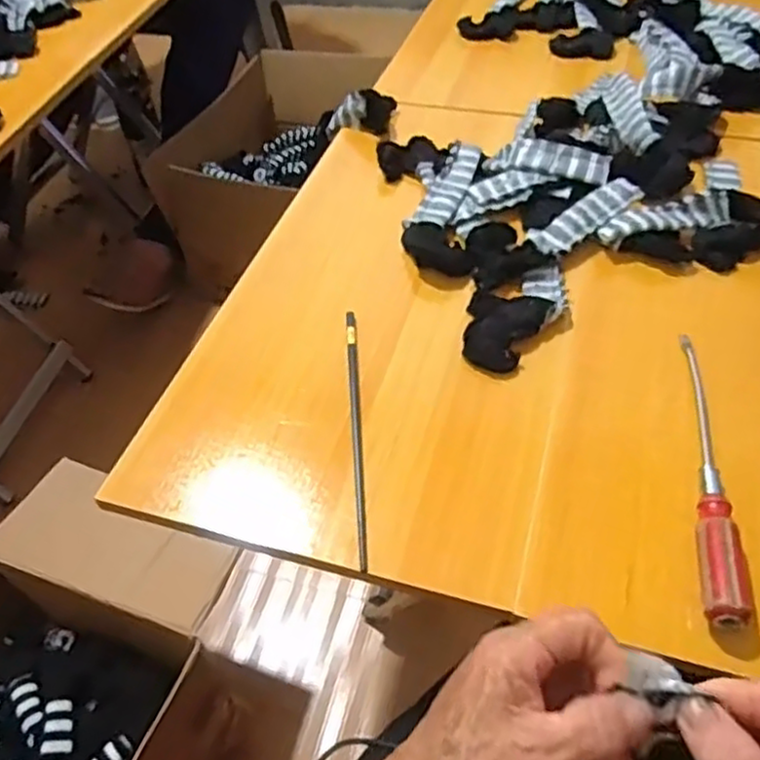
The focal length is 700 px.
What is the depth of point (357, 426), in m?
0.523
